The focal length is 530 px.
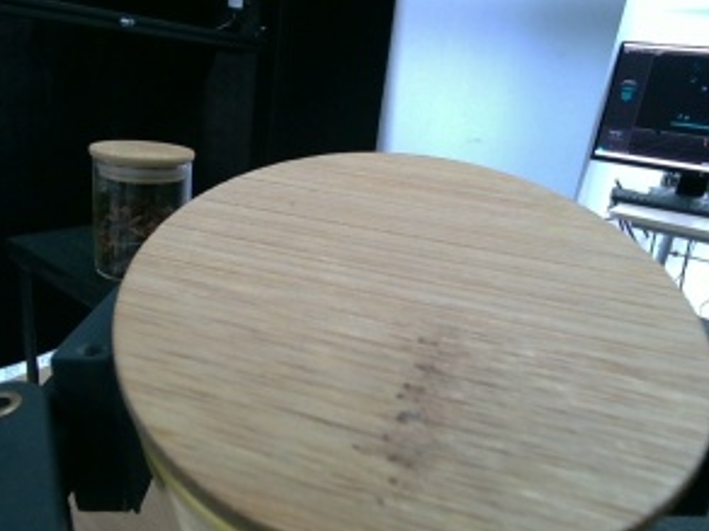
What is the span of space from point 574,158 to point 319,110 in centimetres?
82.7

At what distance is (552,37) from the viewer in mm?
1648

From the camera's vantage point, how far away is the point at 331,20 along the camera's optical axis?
166.1 centimetres

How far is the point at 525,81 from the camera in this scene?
1.708m

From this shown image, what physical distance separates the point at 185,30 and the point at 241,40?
205mm

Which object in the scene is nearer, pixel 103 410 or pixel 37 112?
pixel 103 410

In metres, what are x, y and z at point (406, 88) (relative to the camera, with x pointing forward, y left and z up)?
(1.873, -0.182, 0.628)

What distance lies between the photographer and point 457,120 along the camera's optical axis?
183.2cm

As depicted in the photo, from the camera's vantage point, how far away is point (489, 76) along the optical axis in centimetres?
175.0

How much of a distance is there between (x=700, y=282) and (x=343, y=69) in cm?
147.5

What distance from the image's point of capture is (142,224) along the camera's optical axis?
1.107 feet

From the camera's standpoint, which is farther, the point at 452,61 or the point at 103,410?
the point at 452,61

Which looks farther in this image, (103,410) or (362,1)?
(362,1)

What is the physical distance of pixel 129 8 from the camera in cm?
125.0

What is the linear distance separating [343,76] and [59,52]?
871mm

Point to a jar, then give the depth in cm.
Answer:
(139, 207), 33.2 cm

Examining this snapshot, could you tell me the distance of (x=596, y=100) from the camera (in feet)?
5.391

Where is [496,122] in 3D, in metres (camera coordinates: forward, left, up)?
(1.779, -0.469, 0.477)
